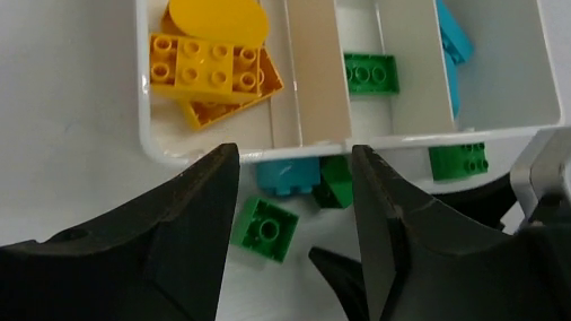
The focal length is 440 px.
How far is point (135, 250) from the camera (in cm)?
6.6
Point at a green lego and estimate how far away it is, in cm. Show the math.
Location: (264, 228)
Edges: (255, 252), (274, 205)
Apparent span = sqrt((274 - 255)**2 + (252 - 205)**2) = 51 px
Physical span ~ 3.0 cm
Distance from the camera = focal length * physical span / apparent span = 440 * 3.0 / 51 = 25.9 cm
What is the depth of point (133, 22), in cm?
27.6
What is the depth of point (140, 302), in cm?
6.7
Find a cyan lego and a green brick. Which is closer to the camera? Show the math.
Cyan lego: at (279, 178), depth ~ 27.3 cm
Green brick: at (369, 71), depth ~ 34.0 cm
Comparison: 27.3 < 34.0
Closer: cyan lego
